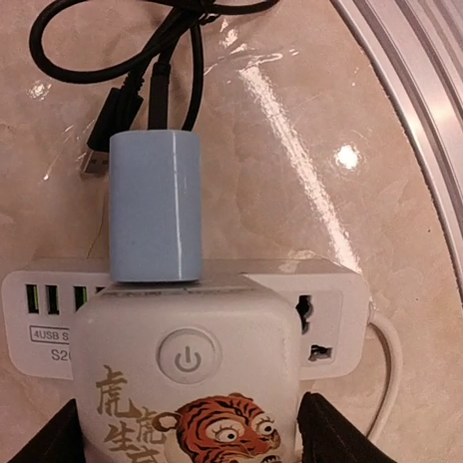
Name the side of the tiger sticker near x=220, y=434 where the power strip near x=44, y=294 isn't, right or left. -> right
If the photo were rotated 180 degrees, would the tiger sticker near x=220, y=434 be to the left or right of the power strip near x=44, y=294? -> left
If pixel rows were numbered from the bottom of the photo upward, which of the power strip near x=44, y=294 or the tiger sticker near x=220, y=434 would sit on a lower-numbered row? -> the tiger sticker
